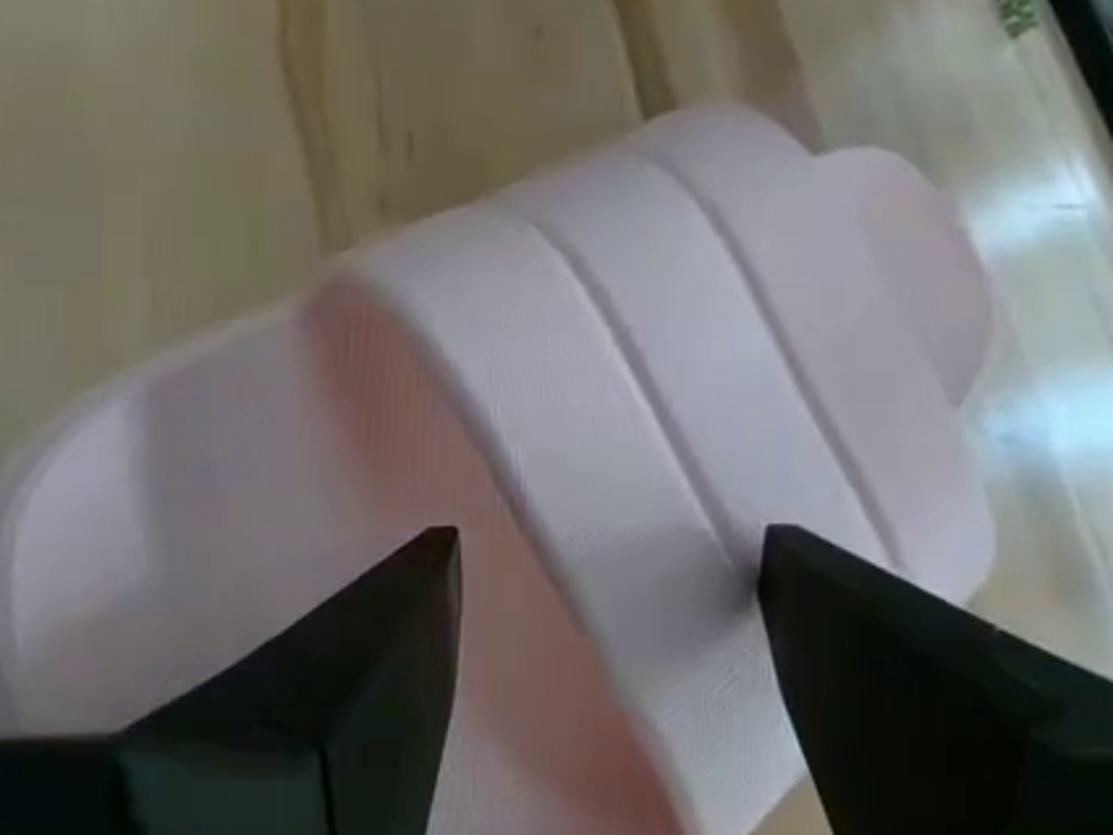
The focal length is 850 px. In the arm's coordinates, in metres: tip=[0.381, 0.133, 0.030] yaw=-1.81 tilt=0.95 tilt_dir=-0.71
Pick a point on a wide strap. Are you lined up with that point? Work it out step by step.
Wide strap: at (658, 362)
Spot straight below the gripper: (626, 558)
Offset right in the image ≈ -0.005 m, after correcting for the viewing angle (in raw pixels, the point is right of the landing spot)
Offset up in the image ≈ 0.020 m
Image right, in the arm's axes = (cos(yaw), sin(yaw)) = (cos(-1.81), sin(-1.81)) = (-0.237, -0.972)
Image up, in the arm's axes = (-sin(yaw), cos(yaw)) = (0.972, -0.237)
Move = offset right × image right + offset up × image up = -0.005 × (-0.237, -0.972) + 0.020 × (0.972, -0.237) = (0.021, 0.000) m
Goal = tip + move = (0.381, 0.133) + (0.021, 0.000) = (0.402, 0.133) m
Length of the move = √(0.021² + 0.000²) = 0.021 m
Lined up (within 0.02 m)? 0.021 ≥ 0.02, so no
